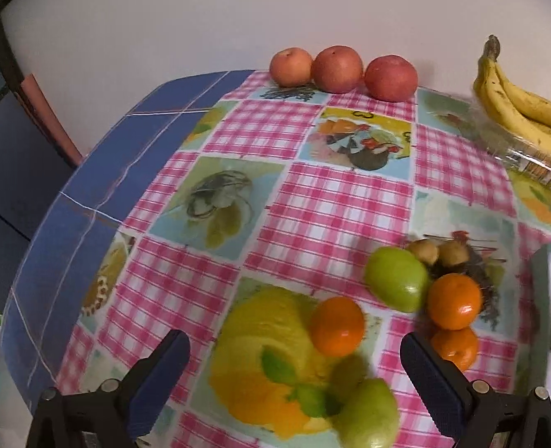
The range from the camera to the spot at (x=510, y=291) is 14.5 cm.
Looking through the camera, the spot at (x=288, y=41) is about 38.1 cm away.
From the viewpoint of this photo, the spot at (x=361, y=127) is 27.8 cm away.
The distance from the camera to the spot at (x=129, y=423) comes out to 4.7 cm.
